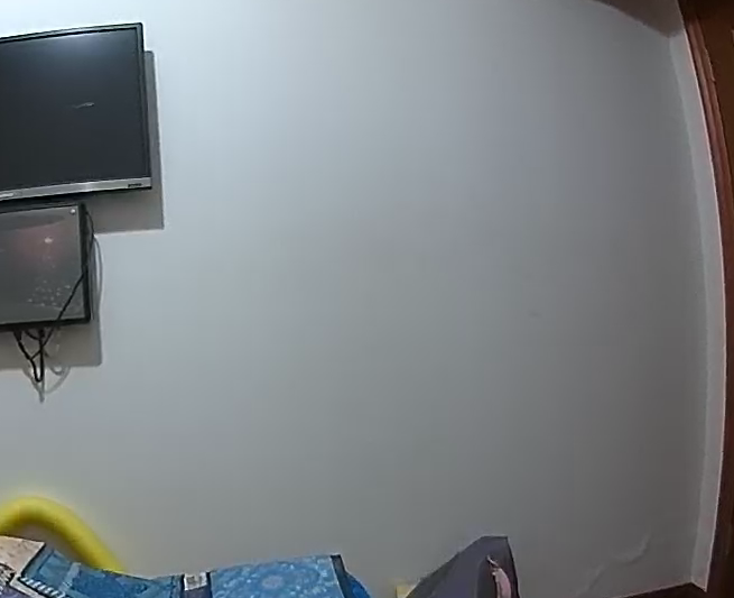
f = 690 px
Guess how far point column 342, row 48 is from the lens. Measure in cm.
183.1 cm
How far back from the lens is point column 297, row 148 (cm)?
177.3 cm
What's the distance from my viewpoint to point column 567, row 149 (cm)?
201.1 cm
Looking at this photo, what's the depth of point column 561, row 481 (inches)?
76.9 in
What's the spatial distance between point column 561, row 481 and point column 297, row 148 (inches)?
46.6 in
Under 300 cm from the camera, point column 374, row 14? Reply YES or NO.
YES
